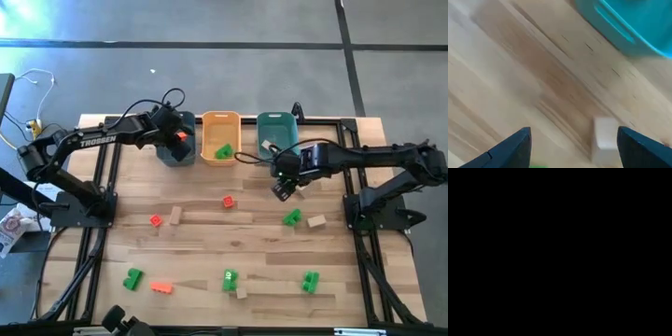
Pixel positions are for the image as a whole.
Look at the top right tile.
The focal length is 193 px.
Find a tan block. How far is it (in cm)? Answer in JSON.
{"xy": [605, 140], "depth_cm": 22.1}
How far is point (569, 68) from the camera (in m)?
0.233
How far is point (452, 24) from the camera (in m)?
0.218
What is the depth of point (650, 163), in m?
0.073
